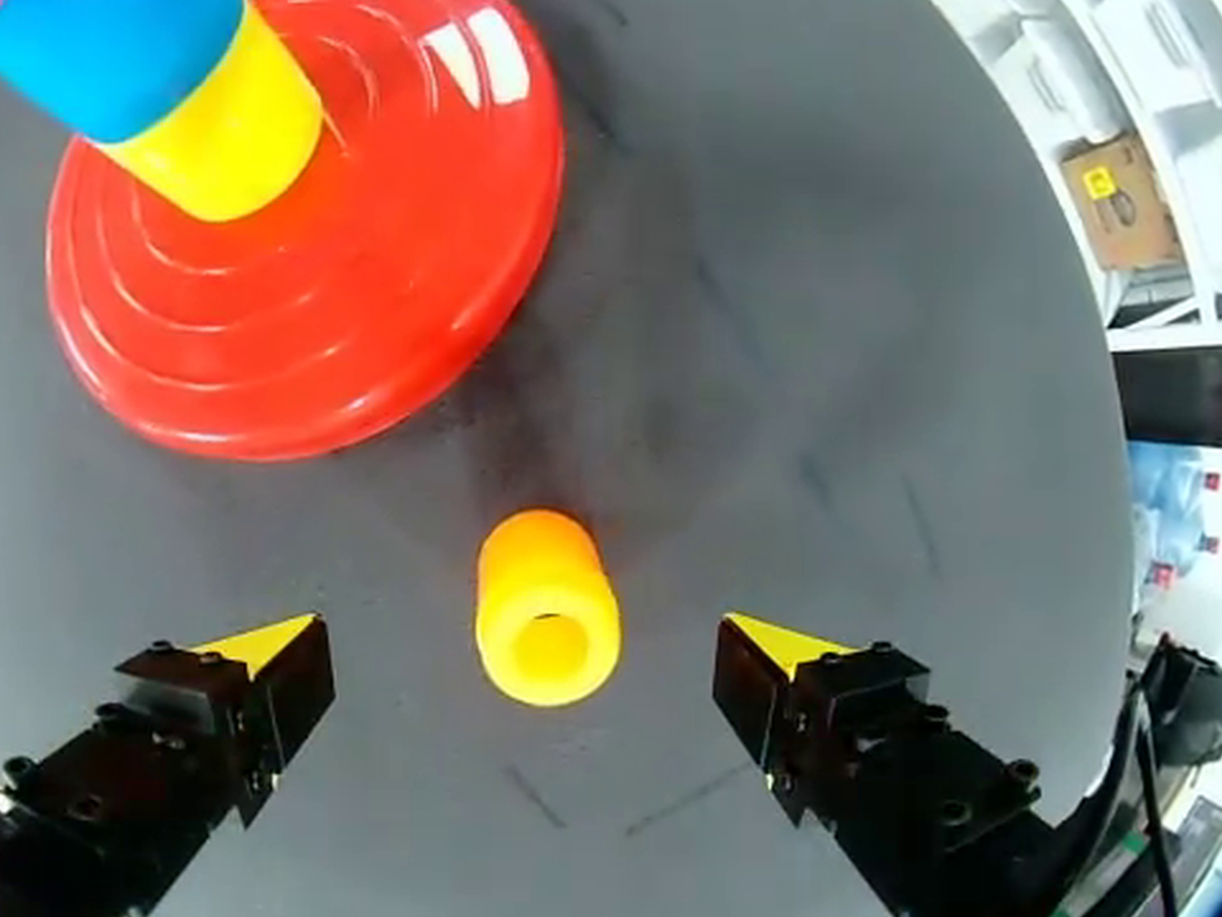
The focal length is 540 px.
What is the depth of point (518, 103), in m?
0.116
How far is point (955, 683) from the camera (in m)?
0.152
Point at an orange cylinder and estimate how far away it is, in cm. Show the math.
Location: (546, 602)
Edges: (477, 608), (617, 608)
Span in the image = 617 − 477 = 140 px
True span ≈ 2.6 cm
Distance from the camera = focal length × true span ÷ span in the image = 540 × 2.6 ÷ 140 = 10.0 cm
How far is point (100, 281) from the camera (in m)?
0.110
